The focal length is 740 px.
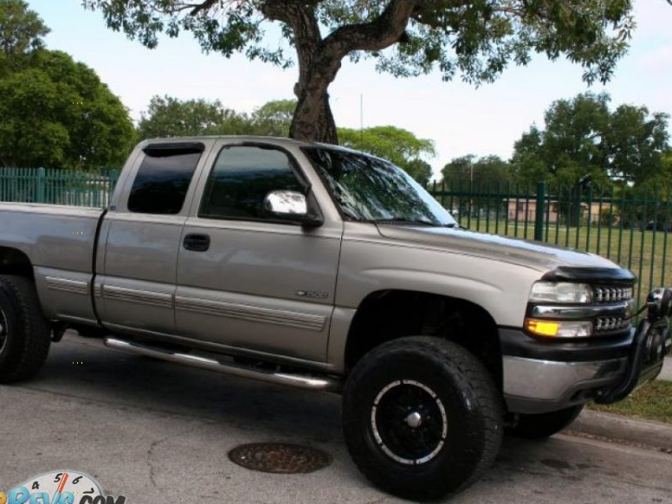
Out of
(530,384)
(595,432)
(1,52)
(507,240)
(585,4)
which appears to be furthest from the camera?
(1,52)

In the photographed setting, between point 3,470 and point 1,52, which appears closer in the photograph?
point 3,470

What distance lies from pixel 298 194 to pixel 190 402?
2.37 metres

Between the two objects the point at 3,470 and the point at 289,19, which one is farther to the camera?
the point at 289,19

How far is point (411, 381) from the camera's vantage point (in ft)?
13.5

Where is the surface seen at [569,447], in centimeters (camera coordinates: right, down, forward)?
(170, 143, 550)

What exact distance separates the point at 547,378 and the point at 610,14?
6.26 metres

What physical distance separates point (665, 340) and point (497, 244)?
128cm

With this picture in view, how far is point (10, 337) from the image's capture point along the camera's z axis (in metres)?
5.99

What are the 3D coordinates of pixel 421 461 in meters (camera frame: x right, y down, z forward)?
(0.47, 1.15, 4.12)

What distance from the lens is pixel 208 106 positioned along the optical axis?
253 feet

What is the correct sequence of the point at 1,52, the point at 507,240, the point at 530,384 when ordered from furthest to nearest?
the point at 1,52 → the point at 507,240 → the point at 530,384

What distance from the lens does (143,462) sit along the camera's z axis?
4.56m

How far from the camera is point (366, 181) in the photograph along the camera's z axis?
527 cm

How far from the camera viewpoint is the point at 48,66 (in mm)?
52958

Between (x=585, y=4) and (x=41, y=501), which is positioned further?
(x=585, y=4)

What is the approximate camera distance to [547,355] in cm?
391

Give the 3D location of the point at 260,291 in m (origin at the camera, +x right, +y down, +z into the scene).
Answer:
(-0.49, 0.25, 4.79)

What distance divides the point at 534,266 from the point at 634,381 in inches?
36.9

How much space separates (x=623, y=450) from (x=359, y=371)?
96.4 inches

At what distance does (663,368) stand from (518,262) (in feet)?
15.4

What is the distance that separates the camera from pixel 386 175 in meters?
5.61

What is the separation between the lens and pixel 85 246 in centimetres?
567
